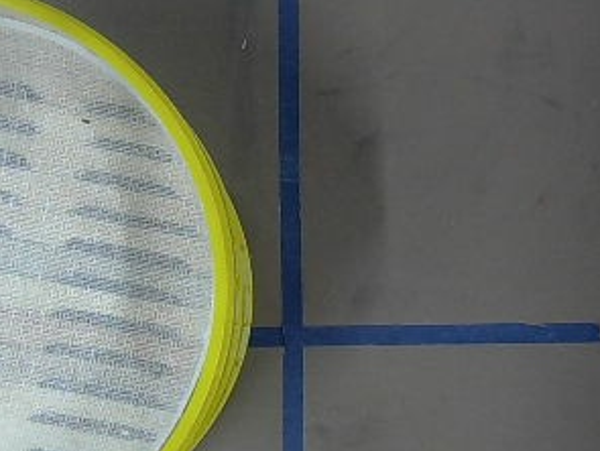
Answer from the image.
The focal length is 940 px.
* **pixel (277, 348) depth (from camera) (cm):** 46
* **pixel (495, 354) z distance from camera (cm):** 46
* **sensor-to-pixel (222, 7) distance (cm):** 47
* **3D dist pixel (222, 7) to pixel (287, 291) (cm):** 14
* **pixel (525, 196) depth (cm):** 47
